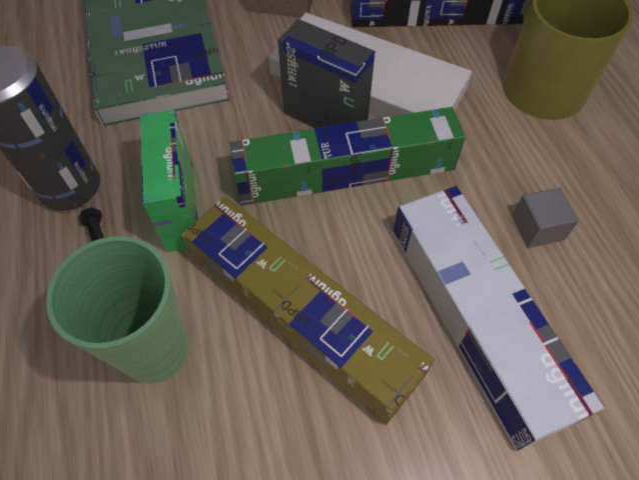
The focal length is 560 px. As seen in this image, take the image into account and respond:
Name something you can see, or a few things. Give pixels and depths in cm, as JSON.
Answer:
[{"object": "box", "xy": [493, 320], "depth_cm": 37.5}, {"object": "block", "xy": [544, 217], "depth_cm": 42.5}, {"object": "cup", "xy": [118, 305], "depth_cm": 38.0}]

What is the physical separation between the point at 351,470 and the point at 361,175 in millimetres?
227

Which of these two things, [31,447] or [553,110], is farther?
[553,110]

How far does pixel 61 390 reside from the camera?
39.1cm

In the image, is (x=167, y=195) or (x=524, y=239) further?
(x=524, y=239)

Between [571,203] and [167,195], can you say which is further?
[571,203]

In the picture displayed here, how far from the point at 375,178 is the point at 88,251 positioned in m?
0.24

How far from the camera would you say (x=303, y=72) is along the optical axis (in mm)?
459

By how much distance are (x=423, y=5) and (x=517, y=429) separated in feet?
1.33

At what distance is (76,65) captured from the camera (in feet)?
1.81

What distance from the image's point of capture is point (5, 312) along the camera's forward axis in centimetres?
42.0

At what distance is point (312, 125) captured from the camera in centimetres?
50.8

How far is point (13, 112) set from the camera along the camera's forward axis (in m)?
0.36

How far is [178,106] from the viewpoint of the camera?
520mm

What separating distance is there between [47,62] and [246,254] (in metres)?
0.33

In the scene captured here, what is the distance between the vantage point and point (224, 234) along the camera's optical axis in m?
0.41

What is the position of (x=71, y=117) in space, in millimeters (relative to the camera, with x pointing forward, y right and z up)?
(518, -232, 114)

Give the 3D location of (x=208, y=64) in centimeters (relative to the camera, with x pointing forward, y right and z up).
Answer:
(52.1, -10.4, 16.3)
